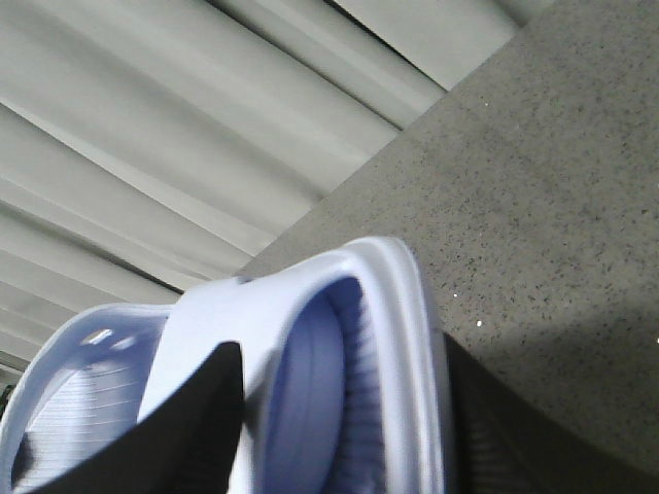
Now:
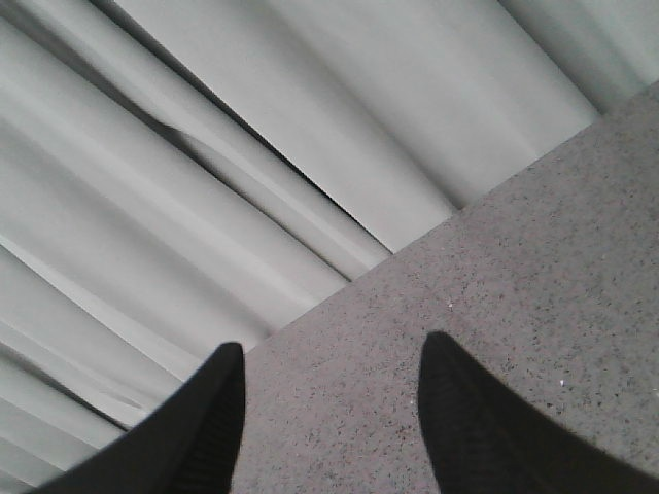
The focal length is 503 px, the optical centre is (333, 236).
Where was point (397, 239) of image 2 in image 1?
[452, 73]
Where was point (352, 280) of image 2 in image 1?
[404, 128]
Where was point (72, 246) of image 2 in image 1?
[113, 124]
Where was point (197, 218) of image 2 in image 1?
[232, 77]
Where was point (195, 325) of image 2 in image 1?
[248, 195]
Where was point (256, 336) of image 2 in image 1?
[310, 199]
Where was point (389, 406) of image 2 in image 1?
[456, 242]
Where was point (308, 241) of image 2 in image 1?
[352, 89]
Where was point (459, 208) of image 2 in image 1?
[523, 24]
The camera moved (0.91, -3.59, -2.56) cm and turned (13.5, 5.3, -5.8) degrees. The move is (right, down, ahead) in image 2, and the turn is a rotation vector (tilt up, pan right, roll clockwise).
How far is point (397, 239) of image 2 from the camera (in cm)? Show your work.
In image 1: (452, 73)
Lens distortion: small
Corrected for the turn = (452, 73) rotated by (-13.5, -5.3, 5.8) degrees = (409, 208)
Disparity in y = 208 - 239 = -31 px
Pixels from centre = 208 - 236 = -28 px
Depth = (focal length · move down - pixels from centre · move ahead) / disparity = (503 · (-3.59) - (-28) · (-2.56)) / (-31) = (-1805.77 - 71.68) / (-31) = -1877.45 / (-31) = 60.6 cm
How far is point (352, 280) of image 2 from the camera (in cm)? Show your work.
In image 1: (404, 128)
Lens distortion: small
Corrected for the turn = (404, 128) rotated by (-13.5, -5.3, 5.8) degrees = (360, 254)
Disparity in y = 254 - 280 = -26 px
Pixels from centre = 254 - 236 = 18 px
Depth = (focal length · move down - pixels from centre · move ahead) / disparity = (503 · (-3.59) - 18 · (-2.56)) / (-26) = (-1805.77 - (-46.08)) / (-26) = -1759.69 / (-26) = 67.7 cm
